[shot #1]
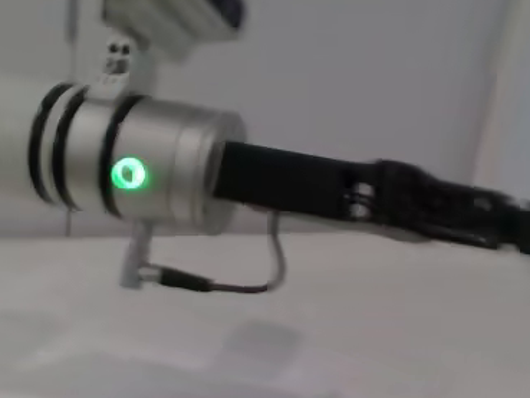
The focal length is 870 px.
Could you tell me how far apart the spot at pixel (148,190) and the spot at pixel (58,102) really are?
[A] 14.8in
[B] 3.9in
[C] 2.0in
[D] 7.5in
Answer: [C] 2.0in
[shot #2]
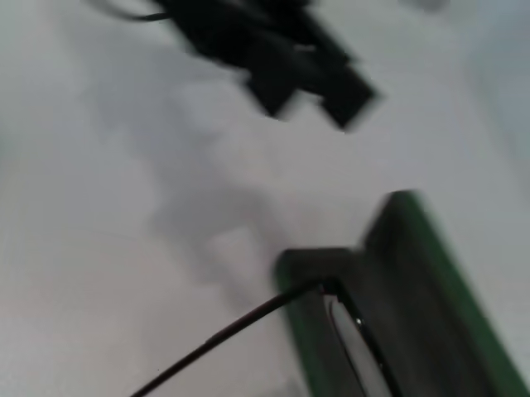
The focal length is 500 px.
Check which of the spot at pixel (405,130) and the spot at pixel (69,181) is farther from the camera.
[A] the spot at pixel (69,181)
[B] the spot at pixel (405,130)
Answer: [B] the spot at pixel (405,130)
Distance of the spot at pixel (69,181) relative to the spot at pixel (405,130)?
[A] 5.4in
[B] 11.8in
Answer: [B] 11.8in
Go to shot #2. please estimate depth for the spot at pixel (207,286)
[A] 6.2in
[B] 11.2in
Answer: [B] 11.2in
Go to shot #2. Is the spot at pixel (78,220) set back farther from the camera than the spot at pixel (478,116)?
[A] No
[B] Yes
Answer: [A] No
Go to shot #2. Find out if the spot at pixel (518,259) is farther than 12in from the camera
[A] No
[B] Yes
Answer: [B] Yes
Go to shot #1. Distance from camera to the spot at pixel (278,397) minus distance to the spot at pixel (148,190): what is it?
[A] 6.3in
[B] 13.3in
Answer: [A] 6.3in
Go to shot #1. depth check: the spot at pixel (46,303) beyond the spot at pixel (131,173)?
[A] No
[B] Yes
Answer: [B] Yes
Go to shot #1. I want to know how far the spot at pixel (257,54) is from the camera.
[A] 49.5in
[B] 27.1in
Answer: [B] 27.1in
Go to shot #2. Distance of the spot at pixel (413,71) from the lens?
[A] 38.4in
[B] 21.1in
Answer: [B] 21.1in
